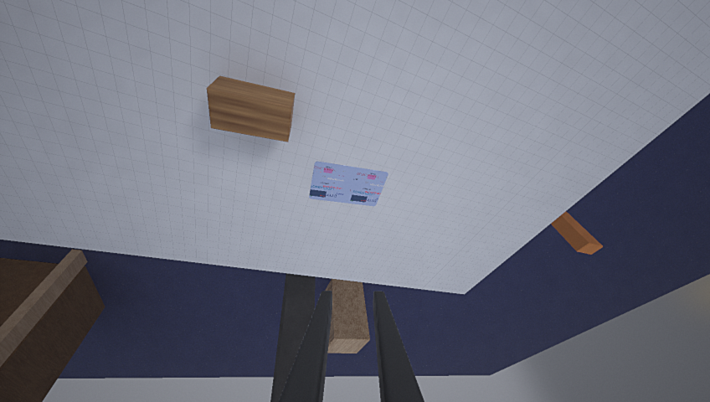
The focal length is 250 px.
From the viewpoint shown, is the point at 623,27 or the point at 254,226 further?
the point at 254,226

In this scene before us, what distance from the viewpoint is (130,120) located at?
225 millimetres

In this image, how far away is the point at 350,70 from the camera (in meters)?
0.217

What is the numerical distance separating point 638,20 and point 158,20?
385 millimetres

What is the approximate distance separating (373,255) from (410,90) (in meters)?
0.251

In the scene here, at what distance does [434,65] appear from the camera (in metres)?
0.221

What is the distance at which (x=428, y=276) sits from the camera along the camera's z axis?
1.495 feet

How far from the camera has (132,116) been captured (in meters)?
0.224

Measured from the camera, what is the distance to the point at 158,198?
28.4 cm

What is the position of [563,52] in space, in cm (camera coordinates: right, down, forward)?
(18.6, -13.3, 22.4)

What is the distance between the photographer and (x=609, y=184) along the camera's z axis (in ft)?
5.267

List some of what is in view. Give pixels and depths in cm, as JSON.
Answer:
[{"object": "block", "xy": [250, 109], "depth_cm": 19.7}, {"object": "card", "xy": [347, 183], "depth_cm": 29.6}]

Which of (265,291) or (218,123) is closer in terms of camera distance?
(218,123)

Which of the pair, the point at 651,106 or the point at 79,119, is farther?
the point at 651,106

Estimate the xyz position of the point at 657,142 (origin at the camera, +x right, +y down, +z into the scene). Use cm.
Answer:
(171.2, -32.9, 141.8)

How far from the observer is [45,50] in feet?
0.613

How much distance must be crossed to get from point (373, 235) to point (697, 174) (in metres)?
2.542

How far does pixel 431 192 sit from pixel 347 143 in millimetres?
129
